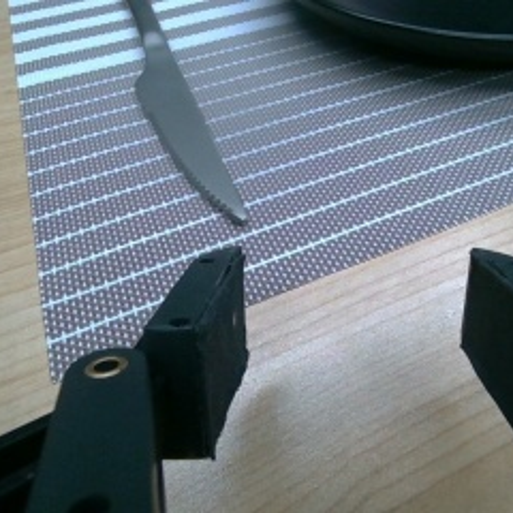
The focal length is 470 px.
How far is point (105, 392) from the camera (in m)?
0.060
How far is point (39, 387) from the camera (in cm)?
11.8
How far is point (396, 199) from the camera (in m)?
0.156
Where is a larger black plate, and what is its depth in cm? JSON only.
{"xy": [469, 39], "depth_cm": 16.6}
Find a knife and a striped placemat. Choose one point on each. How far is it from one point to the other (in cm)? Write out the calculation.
Knife: at (167, 99), depth ≈ 19.2 cm
Striped placemat: at (381, 146), depth ≈ 17.3 cm
Offset in the image plane ≈ 8.9 cm
Depth offset = 19.2 − 17.3 = 1.9 cm
Distance = √(offset in the image plane² + depth offset²) = √(8.9² + 1.9²) = 9.1 cm
